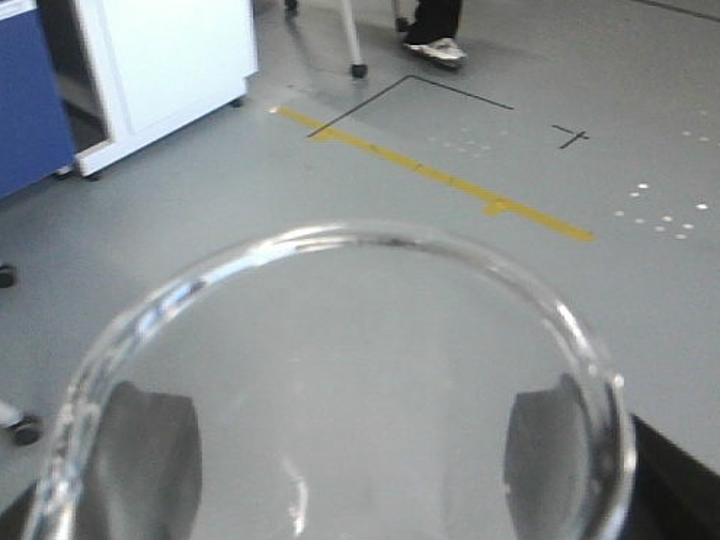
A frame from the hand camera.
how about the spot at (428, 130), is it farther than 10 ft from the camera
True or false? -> False.
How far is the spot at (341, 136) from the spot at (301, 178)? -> 0.8 ft.
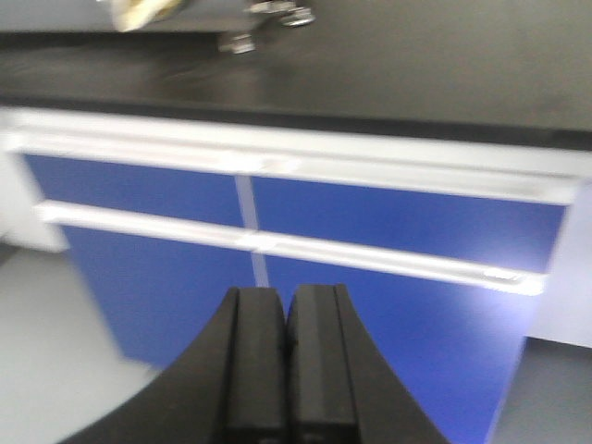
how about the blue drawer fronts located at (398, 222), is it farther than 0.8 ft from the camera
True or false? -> True.
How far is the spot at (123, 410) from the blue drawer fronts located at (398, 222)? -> 1.8 ft.
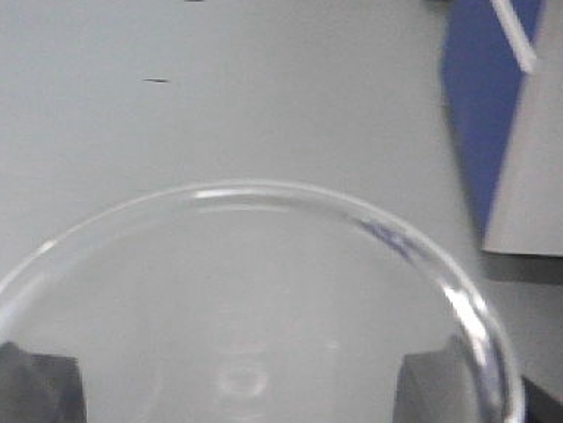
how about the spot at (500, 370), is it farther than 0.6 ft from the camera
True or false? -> False.
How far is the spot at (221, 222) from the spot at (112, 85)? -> 7.2 ft.
